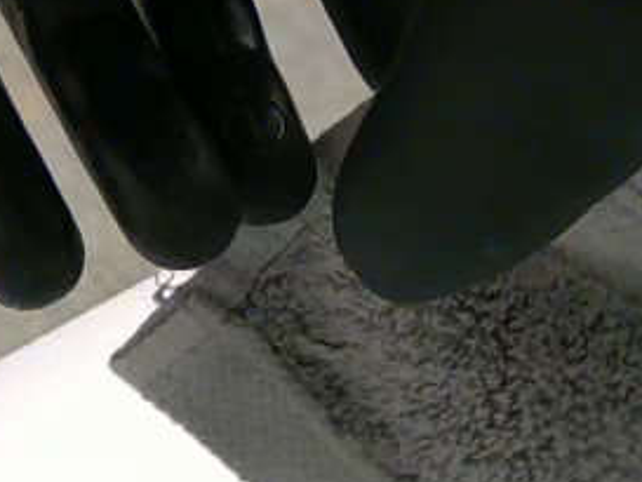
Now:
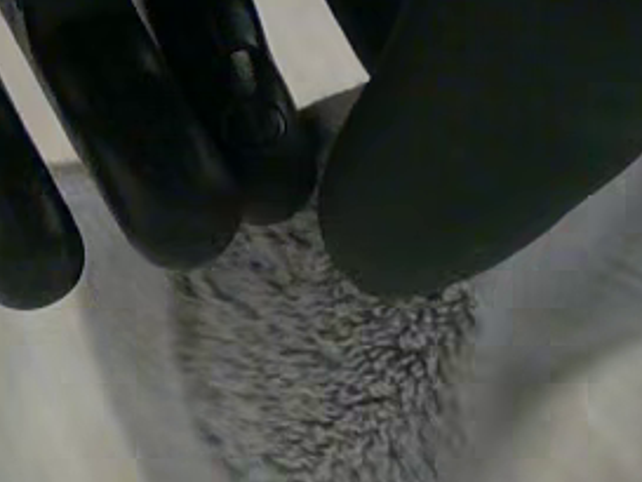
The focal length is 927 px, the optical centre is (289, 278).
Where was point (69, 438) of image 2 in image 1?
out of view
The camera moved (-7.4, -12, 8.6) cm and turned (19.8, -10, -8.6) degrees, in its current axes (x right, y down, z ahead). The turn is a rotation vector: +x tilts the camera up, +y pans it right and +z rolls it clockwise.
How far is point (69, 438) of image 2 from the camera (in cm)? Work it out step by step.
Match in image 1: out of view, so can't triangulate
Depth: about 57.9 cm
